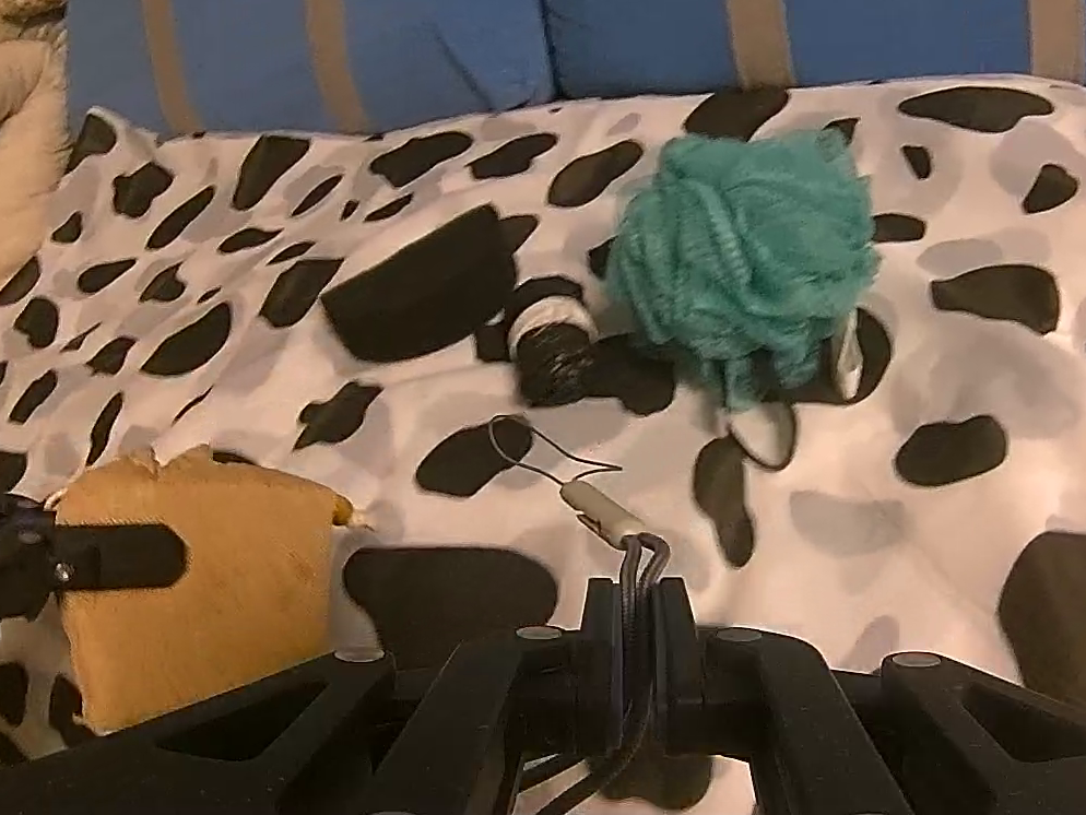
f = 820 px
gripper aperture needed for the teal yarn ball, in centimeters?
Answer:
11.2 centimetres
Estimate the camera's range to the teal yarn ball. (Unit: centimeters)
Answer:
34.9 centimetres
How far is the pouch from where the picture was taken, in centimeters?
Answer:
22.2 centimetres
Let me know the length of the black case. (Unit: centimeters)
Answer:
12.6 centimetres
